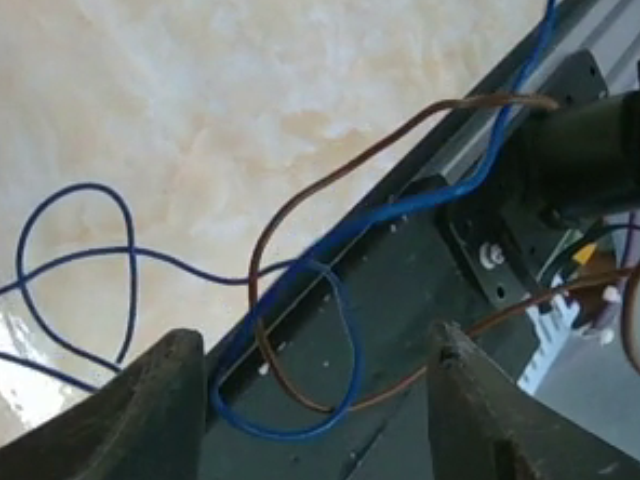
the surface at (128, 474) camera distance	0.091 m
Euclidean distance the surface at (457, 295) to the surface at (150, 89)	0.188 m
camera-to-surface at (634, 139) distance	0.412 m
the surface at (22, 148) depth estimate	0.273 m
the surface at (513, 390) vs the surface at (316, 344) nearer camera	The surface at (513, 390)
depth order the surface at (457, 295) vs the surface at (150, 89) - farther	The surface at (457, 295)
